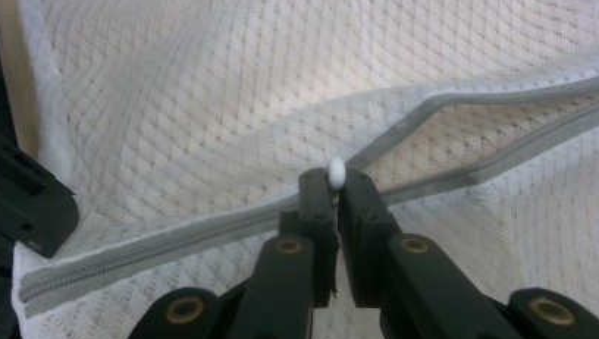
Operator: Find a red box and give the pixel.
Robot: red box not visible
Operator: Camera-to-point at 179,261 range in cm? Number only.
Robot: 9.8
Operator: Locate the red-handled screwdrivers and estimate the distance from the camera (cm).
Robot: not in frame
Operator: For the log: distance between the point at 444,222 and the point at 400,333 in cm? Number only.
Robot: 6.8
